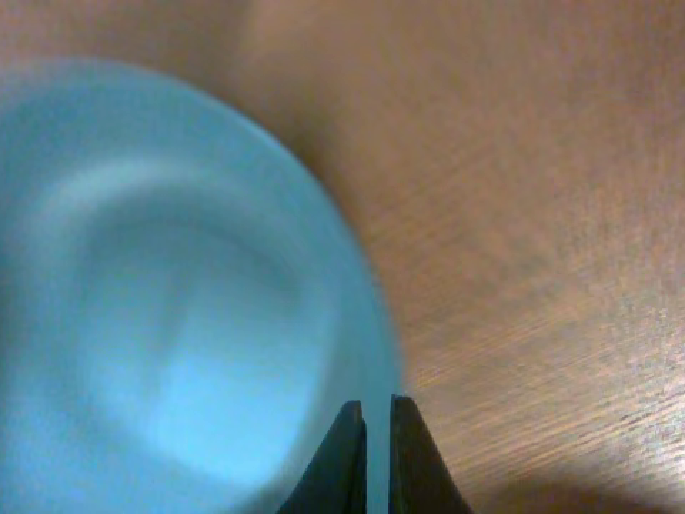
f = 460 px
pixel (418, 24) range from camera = 15 cm.
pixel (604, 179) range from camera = 14 cm.
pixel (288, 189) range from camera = 16 cm.
